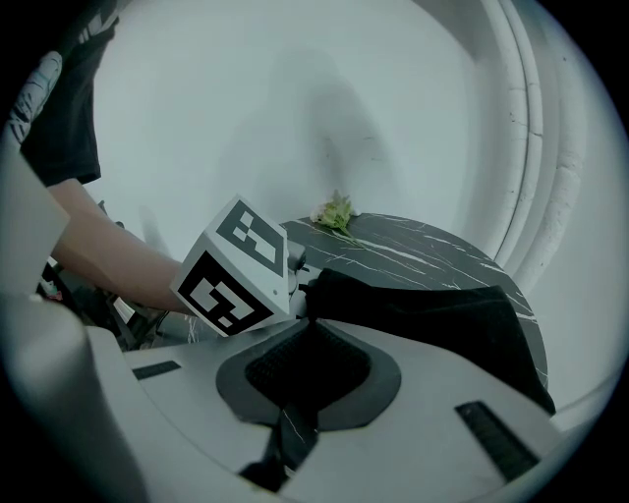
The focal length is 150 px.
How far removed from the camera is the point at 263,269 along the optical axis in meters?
0.09

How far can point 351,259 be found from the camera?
0.33 meters

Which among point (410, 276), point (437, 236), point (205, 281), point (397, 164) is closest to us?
point (205, 281)

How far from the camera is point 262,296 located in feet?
0.25

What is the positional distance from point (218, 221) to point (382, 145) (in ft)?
2.00

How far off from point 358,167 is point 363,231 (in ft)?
0.84

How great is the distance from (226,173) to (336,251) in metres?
0.51

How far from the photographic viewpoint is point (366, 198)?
0.55m

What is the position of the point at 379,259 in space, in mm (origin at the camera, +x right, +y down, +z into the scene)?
(146, 22, 317)

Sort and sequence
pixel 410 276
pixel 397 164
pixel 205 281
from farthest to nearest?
pixel 397 164, pixel 410 276, pixel 205 281

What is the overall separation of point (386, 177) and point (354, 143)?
178mm

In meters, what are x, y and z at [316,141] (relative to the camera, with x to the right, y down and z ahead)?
(0.007, -0.379, 0.451)

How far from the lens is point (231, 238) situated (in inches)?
3.01

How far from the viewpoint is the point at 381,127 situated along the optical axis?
1.362 feet

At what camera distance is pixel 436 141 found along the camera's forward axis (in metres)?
0.42

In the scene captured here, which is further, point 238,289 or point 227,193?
point 227,193

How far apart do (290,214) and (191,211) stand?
0.46 metres

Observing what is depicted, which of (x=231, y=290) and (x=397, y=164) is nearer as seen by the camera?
(x=231, y=290)

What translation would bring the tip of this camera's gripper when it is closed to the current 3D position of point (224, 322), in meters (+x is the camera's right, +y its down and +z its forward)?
(-0.053, -0.005, -0.022)

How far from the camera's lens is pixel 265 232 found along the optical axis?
11.2 cm

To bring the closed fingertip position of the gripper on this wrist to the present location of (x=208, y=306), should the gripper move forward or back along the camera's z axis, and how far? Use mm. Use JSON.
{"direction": "back", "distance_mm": 28}

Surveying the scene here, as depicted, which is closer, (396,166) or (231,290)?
(231,290)

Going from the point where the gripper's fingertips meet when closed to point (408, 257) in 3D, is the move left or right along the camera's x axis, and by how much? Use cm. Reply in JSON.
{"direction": "right", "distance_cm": 22.4}

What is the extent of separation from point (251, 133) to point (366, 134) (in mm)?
407

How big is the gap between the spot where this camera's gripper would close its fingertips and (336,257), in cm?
24.5

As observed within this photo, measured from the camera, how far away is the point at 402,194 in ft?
1.77

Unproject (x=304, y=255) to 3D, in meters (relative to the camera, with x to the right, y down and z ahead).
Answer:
(-0.010, 0.006, 0.143)
